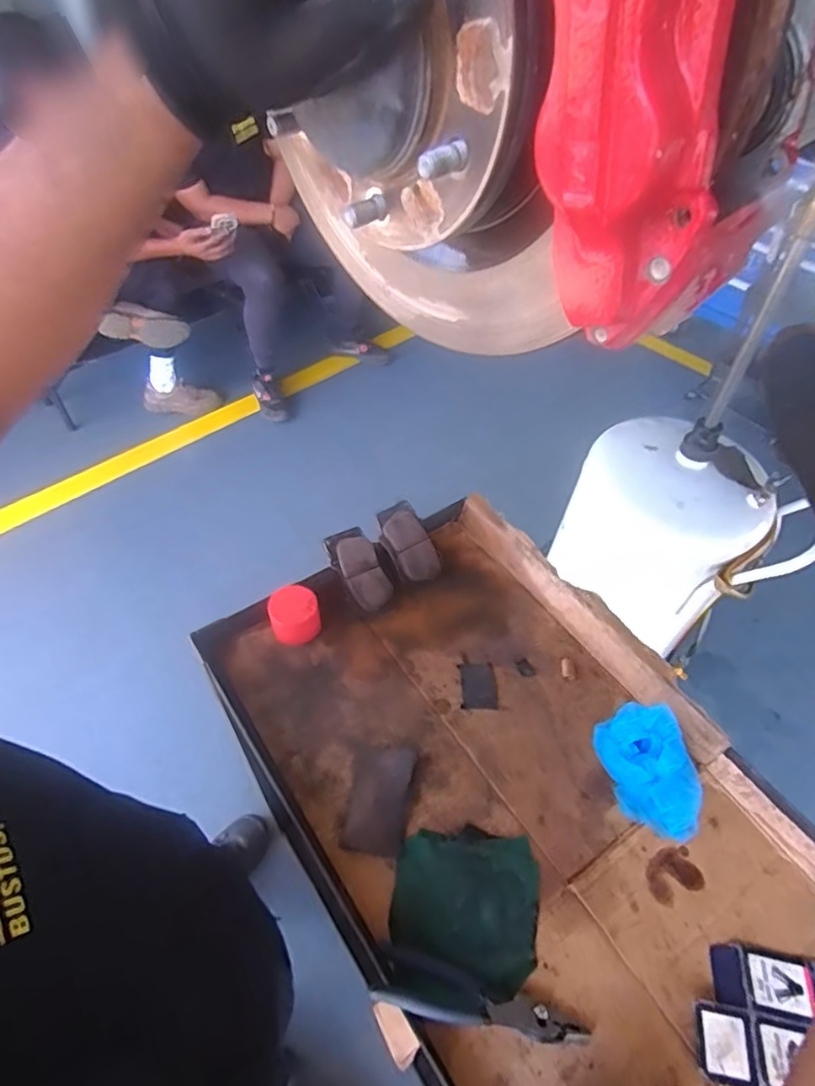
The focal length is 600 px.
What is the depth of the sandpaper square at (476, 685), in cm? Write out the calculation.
Opposite edges: (478, 663), (478, 710)
Real span ≈ 6.0 cm
Span in the image = 710 − 663 = 47 px
Depth = focal length × real span / span in the image = 600 × 6.0 / 47 = 76.6 cm
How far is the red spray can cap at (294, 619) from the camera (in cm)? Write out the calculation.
Opposite edges: (294, 584), (294, 646)
Real span ≈ 8.4 cm
Span in the image = 646 − 584 = 62 px
Depth = focal length × real span / span in the image = 600 × 8.4 / 62 = 81.3 cm
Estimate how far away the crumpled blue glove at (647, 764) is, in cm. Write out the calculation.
Opposite edges: (624, 704), (686, 843)
Real span ≈ 17.4 cm
Span in the image = √((686 − 624)² + (843 − 704)²) = 152 px
Depth = focal length × real span / span in the image = 600 × 17.4 / 152 = 68.7 cm
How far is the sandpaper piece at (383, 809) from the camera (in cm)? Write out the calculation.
Opposite edges: (391, 746), (367, 855)
Real span ≈ 12.5 cm
Span in the image = √((391 − 367)² + (855 − 746)²) = 112 px
Depth = focal length × real span / span in the image = 600 × 12.5 / 112 = 67.0 cm
